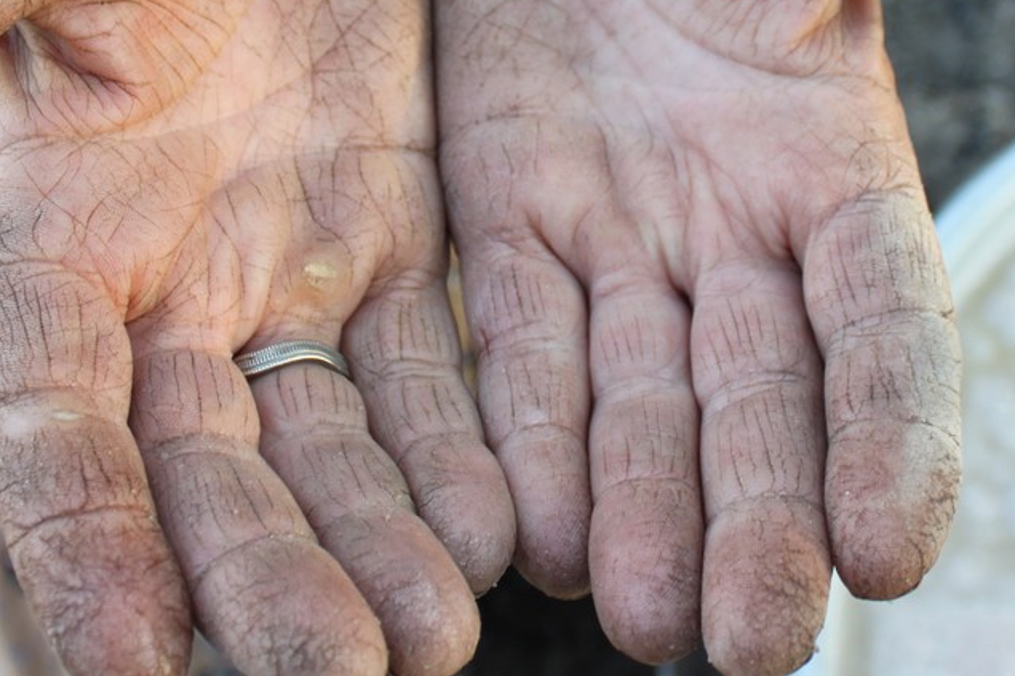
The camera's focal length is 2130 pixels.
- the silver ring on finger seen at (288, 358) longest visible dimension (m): 0.02
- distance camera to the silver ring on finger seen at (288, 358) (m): 0.41
